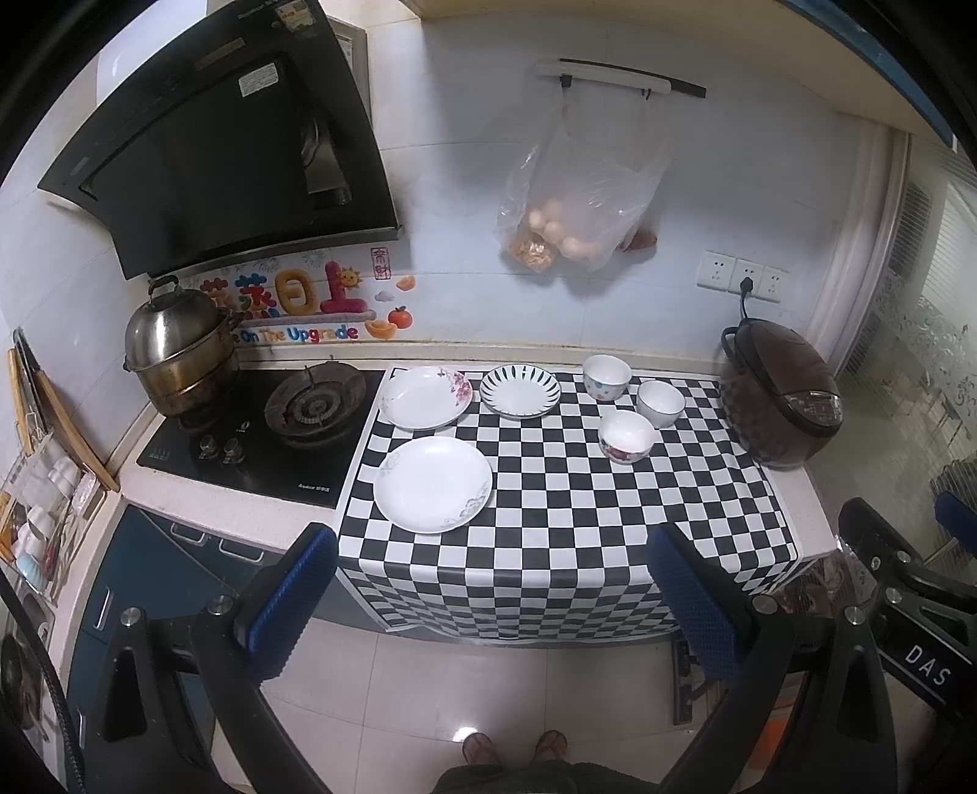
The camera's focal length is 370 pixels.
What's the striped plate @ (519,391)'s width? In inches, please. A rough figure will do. 7 in
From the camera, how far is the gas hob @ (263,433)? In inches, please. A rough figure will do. 29 in
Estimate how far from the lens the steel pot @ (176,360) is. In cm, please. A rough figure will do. 60 cm
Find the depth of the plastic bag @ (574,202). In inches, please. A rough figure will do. 23 in
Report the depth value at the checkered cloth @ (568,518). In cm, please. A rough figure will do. 60 cm
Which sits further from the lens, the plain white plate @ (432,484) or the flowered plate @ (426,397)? the flowered plate
